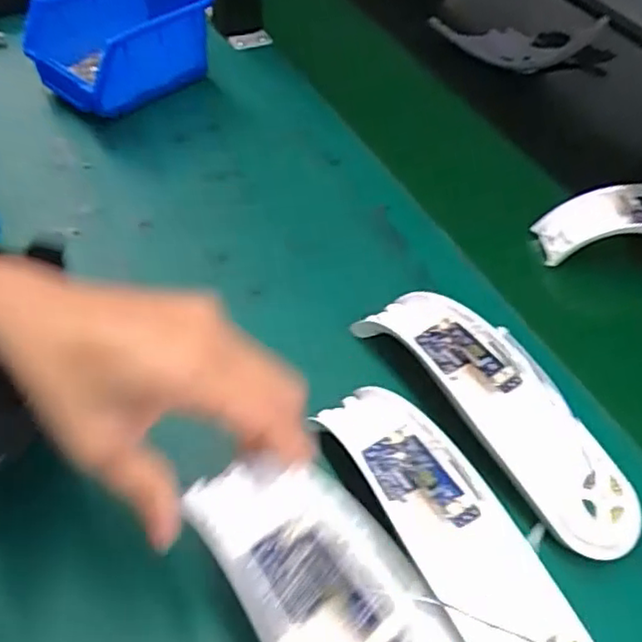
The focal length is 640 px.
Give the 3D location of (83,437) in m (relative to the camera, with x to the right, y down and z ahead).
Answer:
(-0.091, 0.045, 0.239)

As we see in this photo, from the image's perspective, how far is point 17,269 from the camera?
26.2 centimetres

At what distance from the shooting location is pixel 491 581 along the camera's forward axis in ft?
0.949

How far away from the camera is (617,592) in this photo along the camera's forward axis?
319mm

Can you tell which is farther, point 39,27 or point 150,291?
point 39,27

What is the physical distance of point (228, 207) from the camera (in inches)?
20.30

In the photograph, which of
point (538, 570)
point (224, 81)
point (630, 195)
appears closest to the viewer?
point (538, 570)

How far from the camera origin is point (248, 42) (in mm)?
665

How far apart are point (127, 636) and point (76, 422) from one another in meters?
0.133

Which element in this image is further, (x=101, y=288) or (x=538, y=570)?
(x=538, y=570)

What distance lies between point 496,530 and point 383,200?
11.72 inches

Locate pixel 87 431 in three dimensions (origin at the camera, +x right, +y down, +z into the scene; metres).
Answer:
(-0.088, 0.042, 0.238)

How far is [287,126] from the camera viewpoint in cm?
57.0

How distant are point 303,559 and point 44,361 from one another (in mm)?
119

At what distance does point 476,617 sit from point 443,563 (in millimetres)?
27

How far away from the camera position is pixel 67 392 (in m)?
0.235

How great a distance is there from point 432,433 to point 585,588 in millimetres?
109

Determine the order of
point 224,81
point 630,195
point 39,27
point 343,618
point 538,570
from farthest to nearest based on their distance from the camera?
1. point 224,81
2. point 39,27
3. point 630,195
4. point 538,570
5. point 343,618

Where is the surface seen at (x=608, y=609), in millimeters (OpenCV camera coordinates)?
(144, 145, 316)

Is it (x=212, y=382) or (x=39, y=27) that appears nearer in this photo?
(x=212, y=382)

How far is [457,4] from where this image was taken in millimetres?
1040

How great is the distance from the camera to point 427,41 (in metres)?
0.774

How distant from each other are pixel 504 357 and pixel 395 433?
0.087 metres
